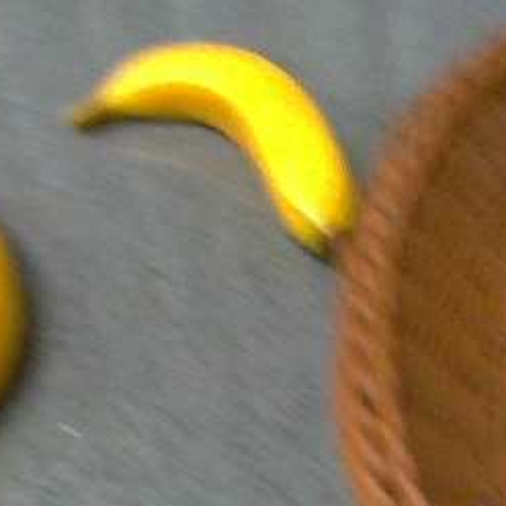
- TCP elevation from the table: 0.144 m
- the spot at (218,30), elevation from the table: 0.000 m
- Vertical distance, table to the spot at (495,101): 0.044 m
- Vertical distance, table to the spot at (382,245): 0.059 m
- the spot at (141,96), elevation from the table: 0.022 m
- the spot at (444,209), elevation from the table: 0.037 m
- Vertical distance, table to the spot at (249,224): 0.000 m
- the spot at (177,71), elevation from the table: 0.036 m
